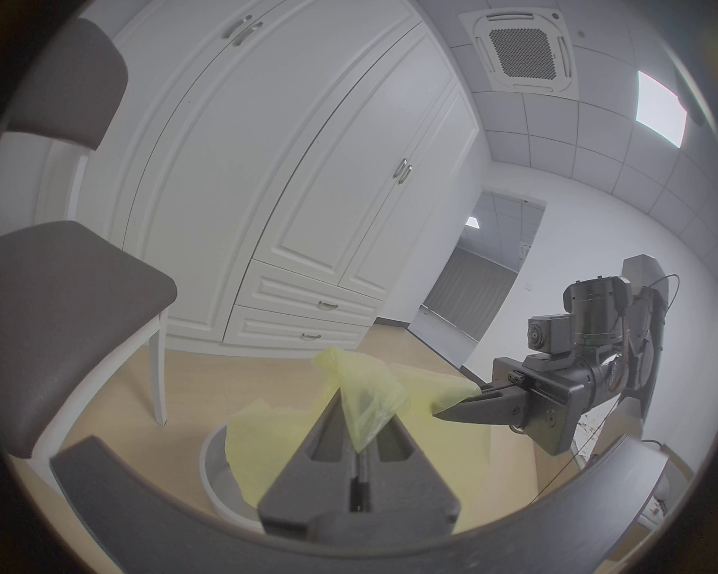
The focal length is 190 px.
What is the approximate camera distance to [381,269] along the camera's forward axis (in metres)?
1.011

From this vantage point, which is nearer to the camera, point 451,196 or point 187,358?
point 187,358

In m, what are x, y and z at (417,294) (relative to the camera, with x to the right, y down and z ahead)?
(0.791, 0.092, 2.571)

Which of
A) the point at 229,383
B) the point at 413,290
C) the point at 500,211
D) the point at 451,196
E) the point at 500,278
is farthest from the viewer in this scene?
the point at 500,278

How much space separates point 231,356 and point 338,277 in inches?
22.92

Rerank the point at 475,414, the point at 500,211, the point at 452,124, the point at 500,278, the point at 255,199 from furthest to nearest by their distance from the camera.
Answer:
the point at 500,278, the point at 500,211, the point at 452,124, the point at 255,199, the point at 475,414

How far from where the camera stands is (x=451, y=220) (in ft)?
7.430

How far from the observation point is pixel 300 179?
22.19 inches

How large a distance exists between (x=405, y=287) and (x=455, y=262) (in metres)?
5.451

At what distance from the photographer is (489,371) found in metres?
1.867

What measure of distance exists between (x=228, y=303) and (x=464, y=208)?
281.0cm

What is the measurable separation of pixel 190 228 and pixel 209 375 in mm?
510

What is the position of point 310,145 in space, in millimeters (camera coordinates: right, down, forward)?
(-154, -453, 522)

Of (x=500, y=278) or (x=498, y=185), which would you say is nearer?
(x=498, y=185)

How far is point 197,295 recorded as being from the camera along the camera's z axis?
0.522 metres

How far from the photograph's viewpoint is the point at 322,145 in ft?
1.775

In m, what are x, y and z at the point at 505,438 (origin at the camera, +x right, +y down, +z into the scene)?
(1.111, 1.138, 1.000)

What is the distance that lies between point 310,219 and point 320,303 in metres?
0.378

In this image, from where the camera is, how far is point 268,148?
1.504 feet

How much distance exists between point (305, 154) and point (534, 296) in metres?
2.521

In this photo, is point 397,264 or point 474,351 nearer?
point 397,264

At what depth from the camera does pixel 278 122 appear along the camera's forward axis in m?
0.431

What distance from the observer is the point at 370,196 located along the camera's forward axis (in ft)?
2.472
